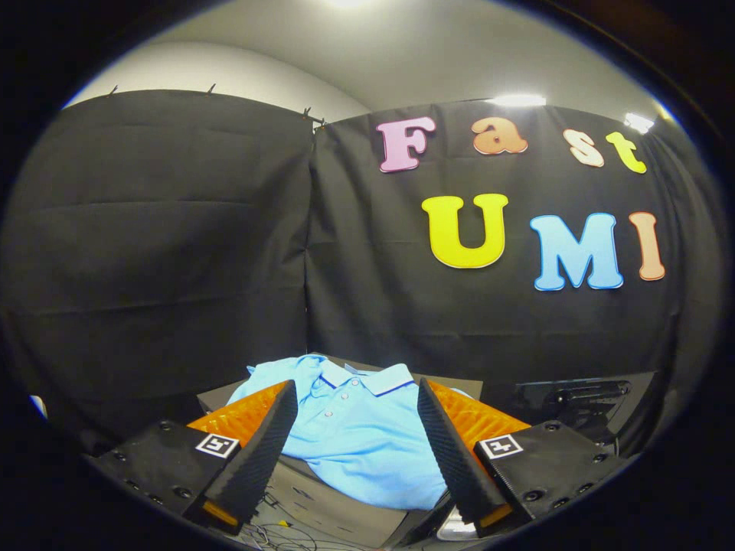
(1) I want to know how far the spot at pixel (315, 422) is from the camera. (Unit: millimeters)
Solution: About 243 mm.
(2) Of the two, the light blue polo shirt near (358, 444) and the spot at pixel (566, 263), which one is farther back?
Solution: The spot at pixel (566, 263), I'd say.
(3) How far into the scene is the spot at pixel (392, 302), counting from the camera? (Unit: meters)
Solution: It's 0.965 m away.
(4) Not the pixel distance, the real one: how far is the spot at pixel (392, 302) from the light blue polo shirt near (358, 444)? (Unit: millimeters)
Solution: roughly 779 mm
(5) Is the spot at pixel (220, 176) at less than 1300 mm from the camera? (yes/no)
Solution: Yes.
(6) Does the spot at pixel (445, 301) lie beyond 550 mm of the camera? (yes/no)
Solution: Yes.
